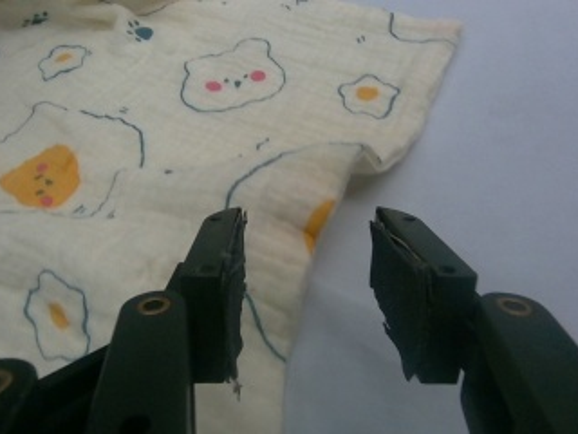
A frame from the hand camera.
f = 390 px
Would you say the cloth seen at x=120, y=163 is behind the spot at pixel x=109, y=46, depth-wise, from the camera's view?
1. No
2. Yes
1
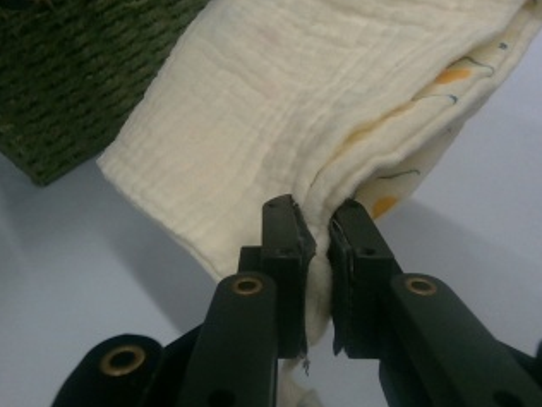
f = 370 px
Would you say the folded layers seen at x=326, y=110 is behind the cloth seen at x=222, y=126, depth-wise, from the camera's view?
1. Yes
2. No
2
